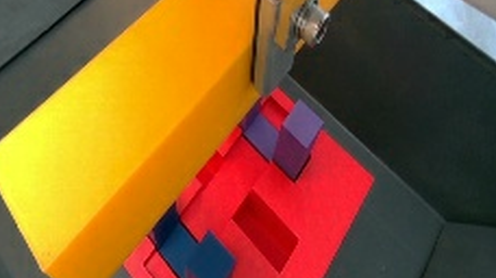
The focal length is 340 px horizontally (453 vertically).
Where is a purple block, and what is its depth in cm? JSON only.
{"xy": [301, 127], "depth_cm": 33.1}
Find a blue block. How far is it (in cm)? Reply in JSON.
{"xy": [212, 268], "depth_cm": 27.6}
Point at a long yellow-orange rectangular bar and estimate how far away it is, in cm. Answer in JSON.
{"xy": [92, 170], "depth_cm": 9.7}
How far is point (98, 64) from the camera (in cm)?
11.5
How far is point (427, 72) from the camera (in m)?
0.34
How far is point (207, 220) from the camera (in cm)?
35.7
